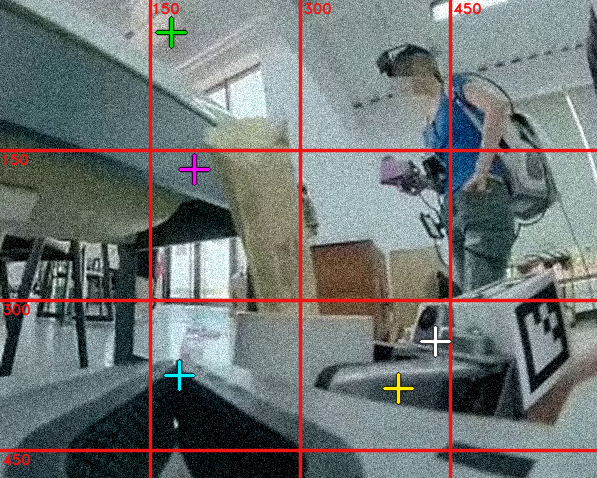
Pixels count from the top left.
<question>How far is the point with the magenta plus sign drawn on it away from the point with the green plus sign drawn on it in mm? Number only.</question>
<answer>6002</answer>
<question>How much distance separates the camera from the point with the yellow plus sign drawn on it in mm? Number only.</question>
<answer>137</answer>
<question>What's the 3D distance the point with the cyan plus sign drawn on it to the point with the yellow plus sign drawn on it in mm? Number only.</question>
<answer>99</answer>
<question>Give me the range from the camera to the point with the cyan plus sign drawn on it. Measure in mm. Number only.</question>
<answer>93</answer>
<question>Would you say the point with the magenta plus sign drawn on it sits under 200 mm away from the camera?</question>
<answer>No.</answer>
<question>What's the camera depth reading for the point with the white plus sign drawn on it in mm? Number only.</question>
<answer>209</answer>
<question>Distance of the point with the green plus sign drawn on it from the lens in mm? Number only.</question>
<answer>4407</answer>
